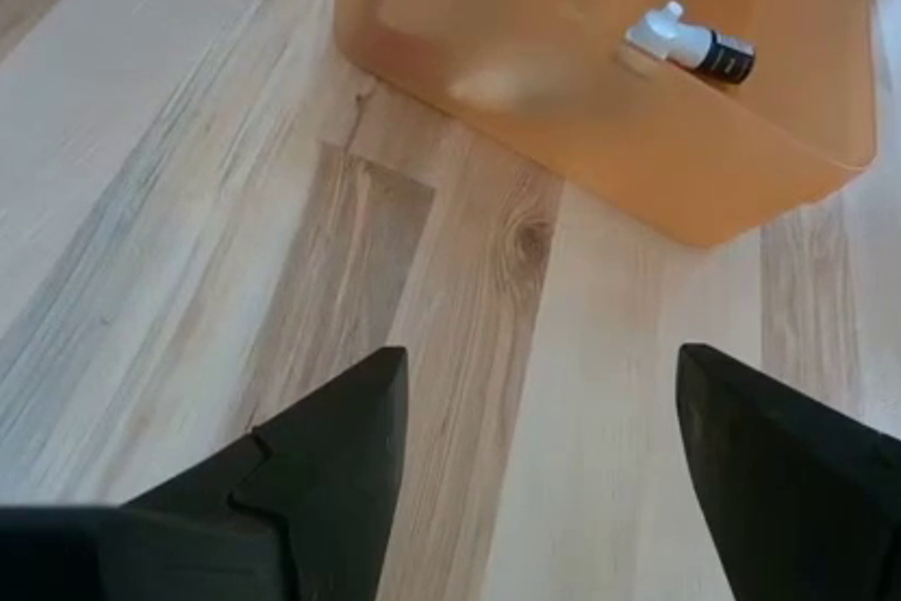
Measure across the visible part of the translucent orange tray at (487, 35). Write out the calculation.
Actual span ≈ 18.8 cm
Edge pixels: (344, 53), (871, 53)
Span in the image = 871 − 344 = 527 px
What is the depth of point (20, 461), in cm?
15.6
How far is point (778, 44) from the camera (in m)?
0.333
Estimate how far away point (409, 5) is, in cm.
21.5
